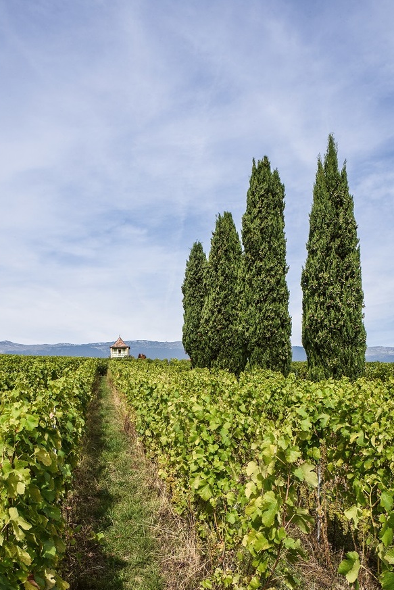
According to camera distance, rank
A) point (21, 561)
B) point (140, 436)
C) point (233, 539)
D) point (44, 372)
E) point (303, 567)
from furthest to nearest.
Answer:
1. point (44, 372)
2. point (140, 436)
3. point (303, 567)
4. point (233, 539)
5. point (21, 561)

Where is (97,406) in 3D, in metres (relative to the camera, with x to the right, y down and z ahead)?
(-3.99, 4.49, 15.31)

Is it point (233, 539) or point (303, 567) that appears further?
point (303, 567)

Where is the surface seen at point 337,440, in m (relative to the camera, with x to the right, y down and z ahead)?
(1.60, 1.66, 4.31)

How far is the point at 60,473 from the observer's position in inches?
147

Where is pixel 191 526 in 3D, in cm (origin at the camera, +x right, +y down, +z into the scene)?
(-6, 263, 429)

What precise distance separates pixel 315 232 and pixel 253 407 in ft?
31.2

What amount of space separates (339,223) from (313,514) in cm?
1034

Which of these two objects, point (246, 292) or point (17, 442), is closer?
point (17, 442)

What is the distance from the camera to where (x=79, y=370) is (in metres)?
14.4

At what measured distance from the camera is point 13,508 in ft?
7.36

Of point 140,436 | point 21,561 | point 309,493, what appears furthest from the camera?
point 140,436

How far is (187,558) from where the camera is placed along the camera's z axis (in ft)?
12.9

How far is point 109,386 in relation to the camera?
24.4m

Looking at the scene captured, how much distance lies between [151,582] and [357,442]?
2439 mm

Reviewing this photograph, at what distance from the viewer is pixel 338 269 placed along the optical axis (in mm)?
12779

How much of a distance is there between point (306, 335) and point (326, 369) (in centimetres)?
127

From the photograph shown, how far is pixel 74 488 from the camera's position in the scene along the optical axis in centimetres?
584

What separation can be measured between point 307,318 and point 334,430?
30.8 feet

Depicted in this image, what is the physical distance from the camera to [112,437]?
980cm

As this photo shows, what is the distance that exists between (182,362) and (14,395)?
2650 centimetres

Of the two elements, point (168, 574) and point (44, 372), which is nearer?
point (168, 574)

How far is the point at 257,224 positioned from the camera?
1474 centimetres
